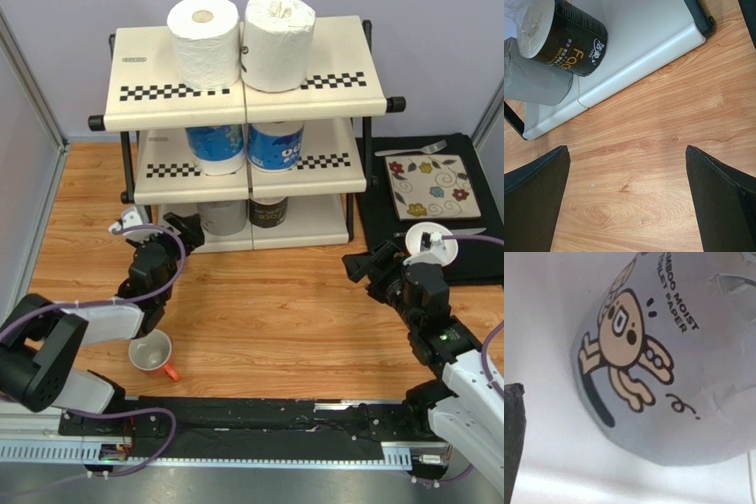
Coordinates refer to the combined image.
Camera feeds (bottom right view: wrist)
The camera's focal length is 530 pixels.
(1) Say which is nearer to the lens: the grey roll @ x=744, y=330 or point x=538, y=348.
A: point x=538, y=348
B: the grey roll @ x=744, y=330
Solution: B: the grey roll @ x=744, y=330
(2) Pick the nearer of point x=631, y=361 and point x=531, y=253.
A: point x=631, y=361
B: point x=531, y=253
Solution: A: point x=631, y=361
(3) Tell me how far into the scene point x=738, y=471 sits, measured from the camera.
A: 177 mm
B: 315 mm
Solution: B: 315 mm
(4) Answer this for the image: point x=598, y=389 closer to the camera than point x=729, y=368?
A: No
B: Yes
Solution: A: No
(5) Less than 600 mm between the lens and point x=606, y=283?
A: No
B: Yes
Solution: B: Yes
